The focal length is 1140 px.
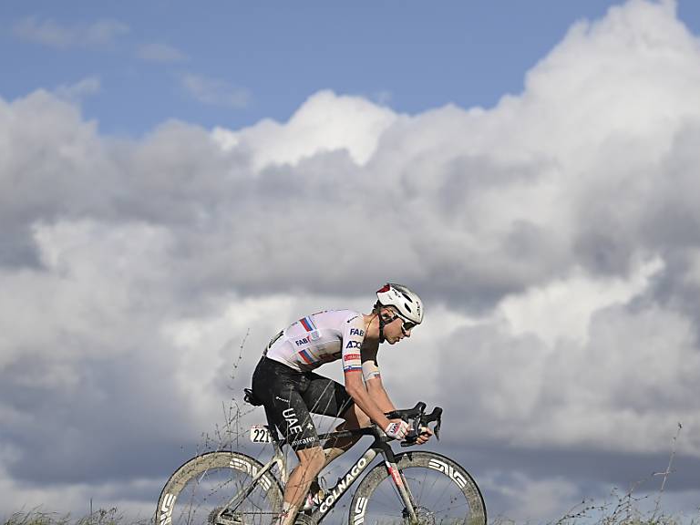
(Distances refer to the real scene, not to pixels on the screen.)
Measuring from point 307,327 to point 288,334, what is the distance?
22 cm

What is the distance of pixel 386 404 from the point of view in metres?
10.8

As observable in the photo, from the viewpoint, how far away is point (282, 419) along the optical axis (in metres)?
11.1

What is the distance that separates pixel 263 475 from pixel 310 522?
66 cm

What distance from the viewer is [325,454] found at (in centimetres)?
1109

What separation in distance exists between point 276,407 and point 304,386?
35 cm

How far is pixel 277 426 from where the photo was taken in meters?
11.2

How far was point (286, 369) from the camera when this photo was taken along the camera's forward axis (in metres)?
11.1

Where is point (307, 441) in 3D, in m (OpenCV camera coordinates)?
(-0.41, 1.73, 11.03)

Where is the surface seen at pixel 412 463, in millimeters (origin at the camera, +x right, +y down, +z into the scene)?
(609, 1961, 11135)

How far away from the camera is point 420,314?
10.8m

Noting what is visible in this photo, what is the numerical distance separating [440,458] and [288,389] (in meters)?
1.63

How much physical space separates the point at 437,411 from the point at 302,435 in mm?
1329

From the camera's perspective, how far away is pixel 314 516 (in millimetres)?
11215

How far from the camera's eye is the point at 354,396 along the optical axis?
34.4ft

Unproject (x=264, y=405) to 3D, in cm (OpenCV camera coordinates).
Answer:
(-84, 140, 1121)

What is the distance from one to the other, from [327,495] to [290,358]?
1414 mm

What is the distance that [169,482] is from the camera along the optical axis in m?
11.6
